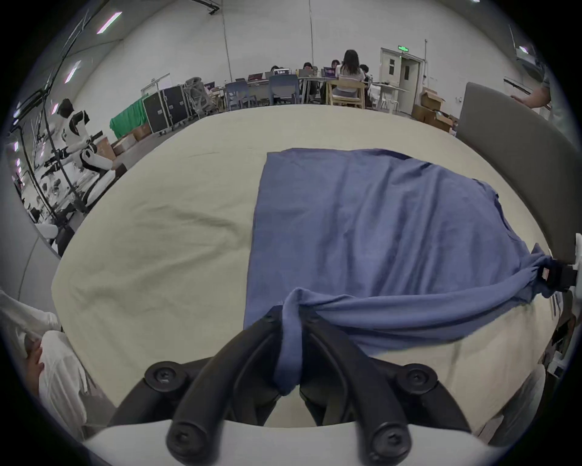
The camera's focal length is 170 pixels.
Of point (228, 100) and point (180, 161), which is a longer way from the camera? Use a full sentence.
Of point (228, 100) and point (180, 161), the camera is farther from point (228, 100).
So how far away from us is point (247, 208) in this picture? Use a full sentence.
By my estimate, point (247, 208) is 26.7 centimeters from the camera.
Which one's further back, point (180, 346) or point (389, 193)? Use a full sentence.
Of point (180, 346) and point (389, 193), the more distant from the viewpoint is point (389, 193).
What distance is there between point (306, 114) and point (228, 100)? Use a full sentence.
The actual distance between point (306, 114) and point (228, 100) is close to 286.6 centimeters.
Is point (306, 114) more in the foreground than point (403, 145)? Answer yes or no.
No
Estimate the real-world distance between point (180, 346) and point (180, 161). Use a full sentence.
The Euclidean distance from point (180, 346) to point (180, 161) measures 53.0 centimeters.
